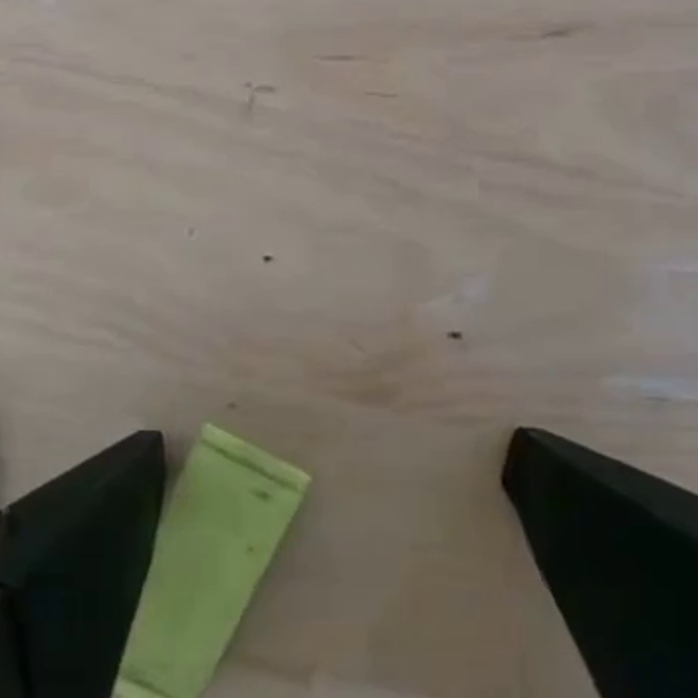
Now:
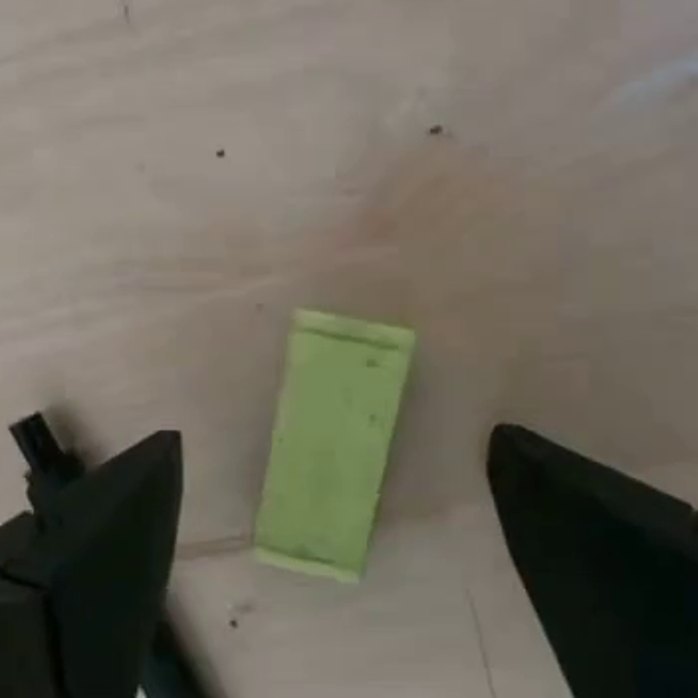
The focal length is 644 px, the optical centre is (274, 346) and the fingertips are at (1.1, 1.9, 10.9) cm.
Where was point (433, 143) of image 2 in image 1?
[448, 345]
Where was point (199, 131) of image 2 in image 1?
[255, 234]
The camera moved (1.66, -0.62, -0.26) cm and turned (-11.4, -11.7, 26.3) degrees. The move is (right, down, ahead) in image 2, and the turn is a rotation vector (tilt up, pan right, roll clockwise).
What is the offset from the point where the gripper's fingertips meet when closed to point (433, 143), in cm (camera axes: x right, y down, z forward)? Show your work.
In image 1: (448, 345)
Lens distortion: small
Corrected for the turn = (448, 345) rotated by (11.4, 11.7, -26.3) degrees = (552, 95)
Disparity in x = 552 − 433 = 119 px
Pixels from centre = 552 − 274 = 278 px
Depth = (focal length × move right − pixels from centre × move ahead) / disparity = (644 × 1.66 − 278 × (-0.26)) / 119 = (1069.04 − (-72.28)) / 119 = 1141.32 / 119 = 9.6 cm
Right of the camera = (x − centre x) × depth / focal length = (433 − 274) × 9.6 / 644 = 2.4 cm
Down from the camera = (y − centre y) × depth / focal length = (143 − 346) × 9.6 / 644 = -3.0 cm
Offset = (right, down, depth) − fingertips = (2.4, -3.0, 9.6) − (1.1, 1.9, 10.9) = (1.3, -4.9, -1.3) cm
If I closed now, would that point be between the fingertips? no
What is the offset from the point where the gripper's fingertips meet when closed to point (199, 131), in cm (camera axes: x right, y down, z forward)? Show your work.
In image 1: (255, 234)
Lens distortion: small
Corrected for the turn = (255, 234) rotated by (11.4, 11.7, -26.3) degrees = (304, 89)
Disparity in x = 304 − 199 = 105 px
Pixels from centre = 304 − 274 = 30 px
Depth = (focal length × move right − pixels from centre × move ahead) / disparity = (644 × 1.66 − 30 × (-0.26)) / 105 = (1069.04 − (-7.8)) / 105 = 1076.84 / 105 = 10.3 cm
Right of the camera = (x − centre x) × depth / focal length = (199 − 274) × 10.3 / 644 = -1.2 cm
Down from the camera = (y − centre y) × depth / focal length = (131 − 346) × 10.3 / 644 = -3.4 cm
Offset = (right, down, depth) − fingertips = (-1.2, -3.4, 10.3) − (1.1, 1.9, 10.9) = (-2.3, -5.3, -0.6) cm
If I closed now, would that point be between the fingertips? no
